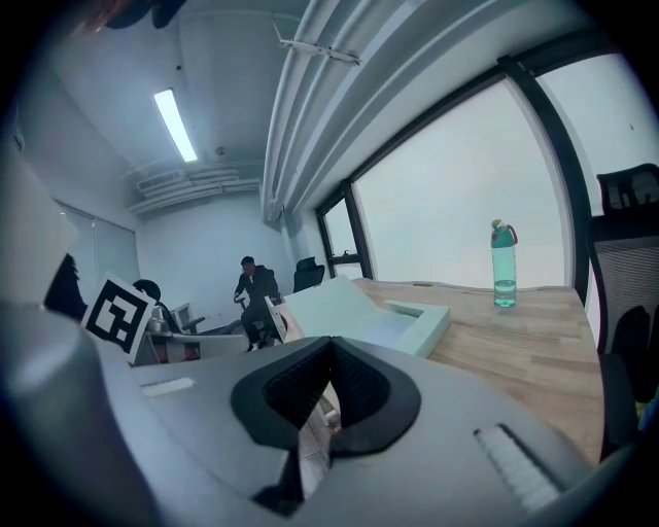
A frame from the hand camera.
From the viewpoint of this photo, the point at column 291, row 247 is two hundred ninety-one centimetres away.
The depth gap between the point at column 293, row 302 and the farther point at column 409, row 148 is thirty-four centimetres.
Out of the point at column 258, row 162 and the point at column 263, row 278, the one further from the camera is the point at column 258, row 162.
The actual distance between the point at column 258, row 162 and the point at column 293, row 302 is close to three hundred sixteen centimetres.
